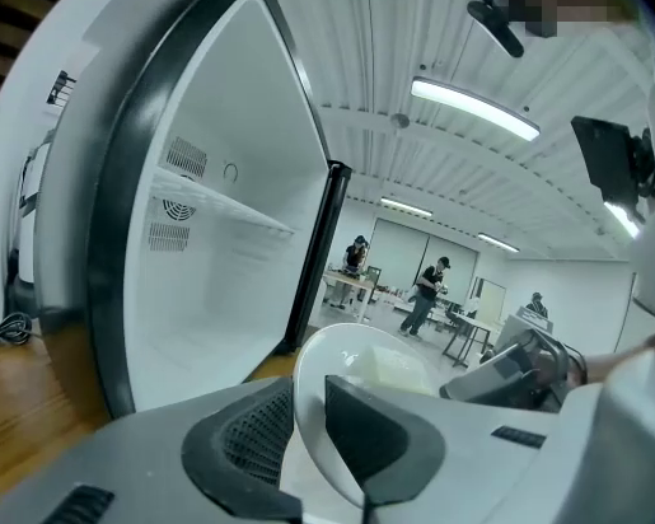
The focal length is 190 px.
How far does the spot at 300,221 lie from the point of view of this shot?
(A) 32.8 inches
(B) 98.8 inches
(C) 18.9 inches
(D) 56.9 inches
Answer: (C) 18.9 inches
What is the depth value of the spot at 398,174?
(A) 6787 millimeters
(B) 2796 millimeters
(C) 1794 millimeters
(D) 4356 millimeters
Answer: (D) 4356 millimeters
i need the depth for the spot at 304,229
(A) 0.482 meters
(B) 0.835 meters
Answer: (A) 0.482 meters
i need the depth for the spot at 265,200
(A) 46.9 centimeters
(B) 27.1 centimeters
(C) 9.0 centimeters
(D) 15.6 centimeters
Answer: (A) 46.9 centimeters
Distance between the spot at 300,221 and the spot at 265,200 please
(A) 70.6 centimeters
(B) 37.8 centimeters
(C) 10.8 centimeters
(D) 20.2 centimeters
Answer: (C) 10.8 centimeters
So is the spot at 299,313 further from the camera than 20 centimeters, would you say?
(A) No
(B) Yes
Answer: (B) Yes
